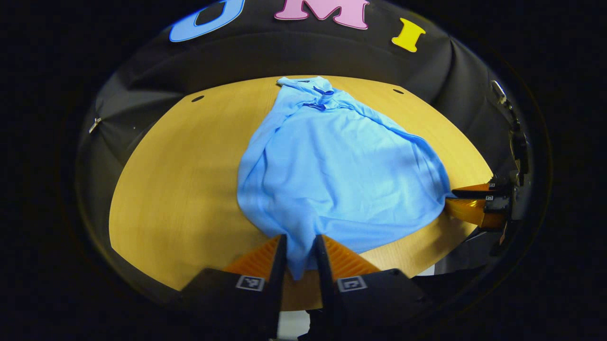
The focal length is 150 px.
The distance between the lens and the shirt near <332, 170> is 19.2 cm.
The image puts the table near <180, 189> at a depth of 17.4 cm.
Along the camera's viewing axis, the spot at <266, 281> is 6.5 cm out.
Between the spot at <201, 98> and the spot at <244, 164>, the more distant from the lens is the spot at <201, 98>.
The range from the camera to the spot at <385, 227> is 14.3 cm.
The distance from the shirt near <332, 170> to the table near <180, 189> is 22.7 cm.
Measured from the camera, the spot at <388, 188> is 17.7 cm away.
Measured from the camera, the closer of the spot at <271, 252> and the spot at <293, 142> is the spot at <271, 252>.
